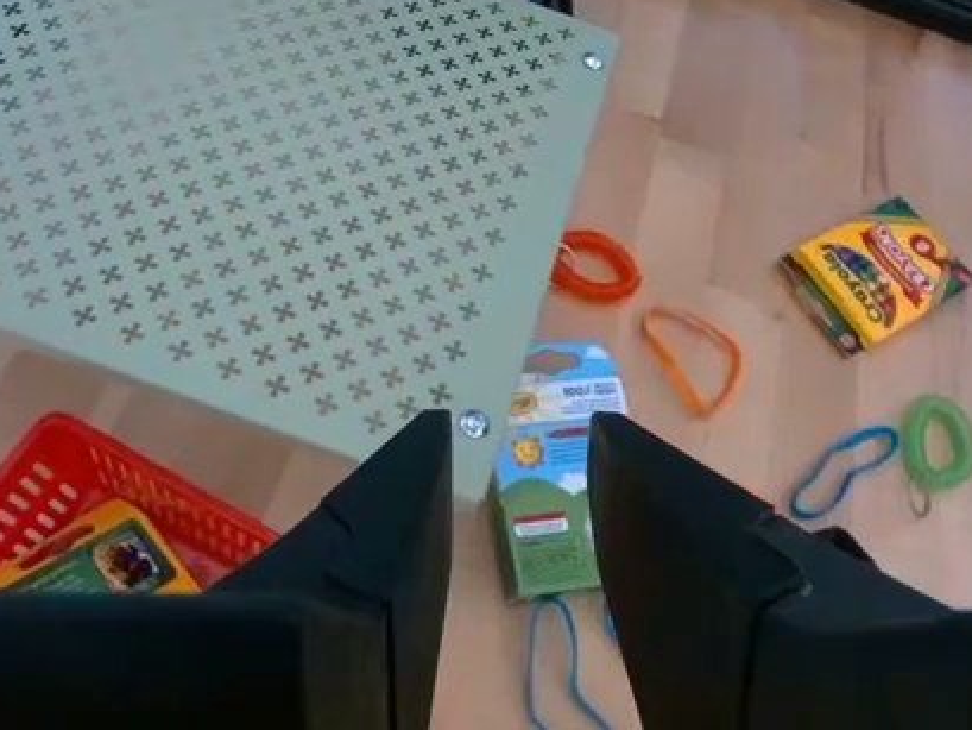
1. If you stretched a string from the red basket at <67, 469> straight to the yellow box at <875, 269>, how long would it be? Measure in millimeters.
447 millimeters
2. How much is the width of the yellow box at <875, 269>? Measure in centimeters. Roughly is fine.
7 centimeters
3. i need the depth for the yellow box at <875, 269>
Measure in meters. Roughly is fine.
0.46 meters
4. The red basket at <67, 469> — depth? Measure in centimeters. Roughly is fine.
32 centimeters
